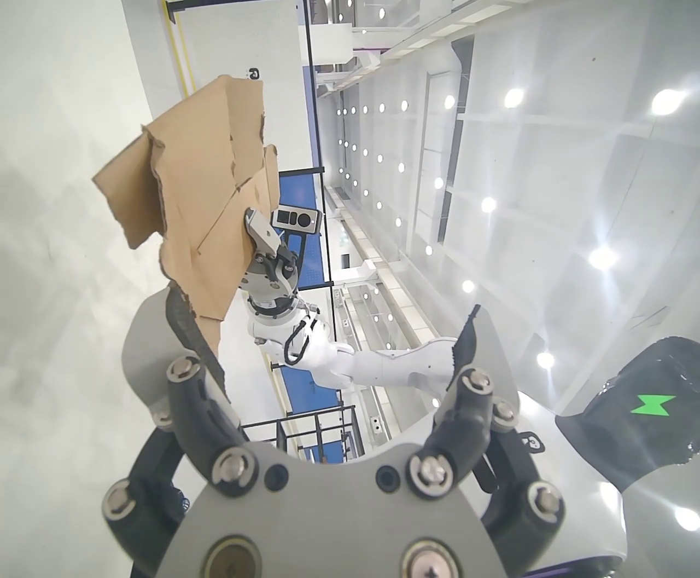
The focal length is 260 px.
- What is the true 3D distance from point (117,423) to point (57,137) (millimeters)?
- Roughly 321 millimeters.
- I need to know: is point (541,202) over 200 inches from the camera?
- No.
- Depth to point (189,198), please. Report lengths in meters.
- Roughly 0.139 meters.
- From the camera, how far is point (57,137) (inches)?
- Roughly 9.5 inches.
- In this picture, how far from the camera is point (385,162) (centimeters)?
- Roughly 684.6 centimeters.
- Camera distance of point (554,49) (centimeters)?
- Roughly 290.5 centimeters.
